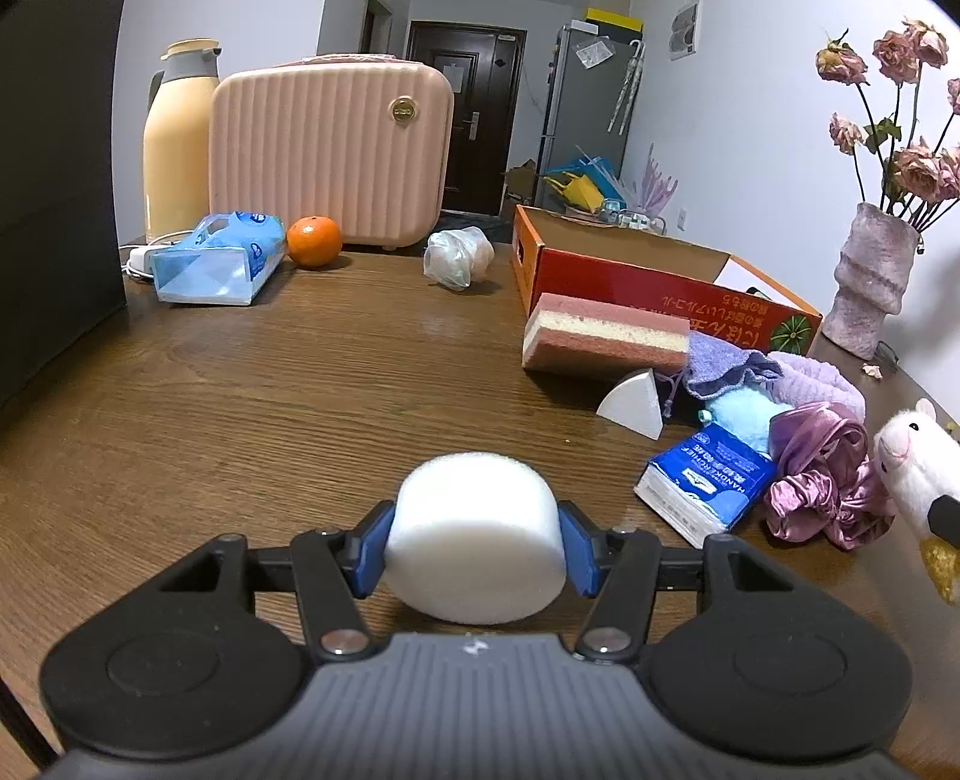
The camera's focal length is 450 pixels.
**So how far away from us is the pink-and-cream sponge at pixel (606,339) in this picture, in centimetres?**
approximately 25.5 cm

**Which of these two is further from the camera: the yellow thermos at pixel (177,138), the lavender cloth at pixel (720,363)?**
the yellow thermos

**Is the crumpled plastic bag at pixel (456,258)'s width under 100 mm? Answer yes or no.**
yes

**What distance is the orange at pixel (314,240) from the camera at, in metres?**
approximately 0.430 m

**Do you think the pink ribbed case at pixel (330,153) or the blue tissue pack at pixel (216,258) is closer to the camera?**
the blue tissue pack

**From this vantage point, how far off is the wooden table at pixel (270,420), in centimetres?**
approximately 23.6 cm

